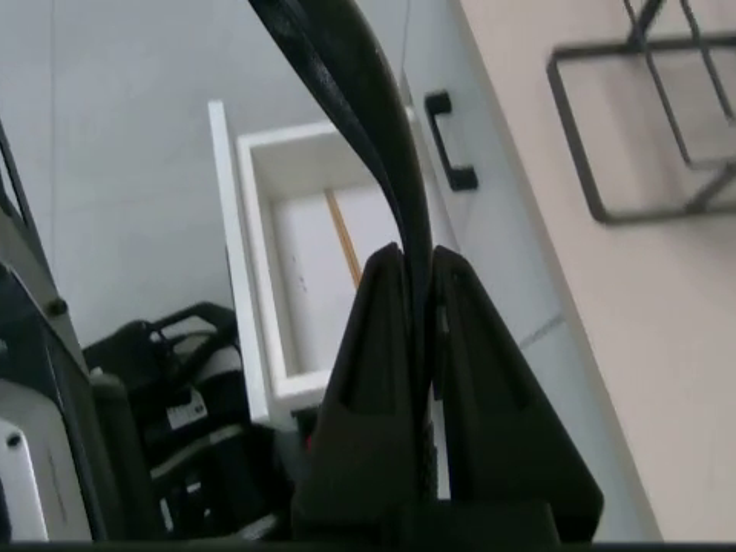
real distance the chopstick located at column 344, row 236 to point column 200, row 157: 27 inches
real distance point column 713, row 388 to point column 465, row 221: 11 inches
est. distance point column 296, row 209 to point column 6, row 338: 19 inches
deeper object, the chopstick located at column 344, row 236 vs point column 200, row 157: point column 200, row 157
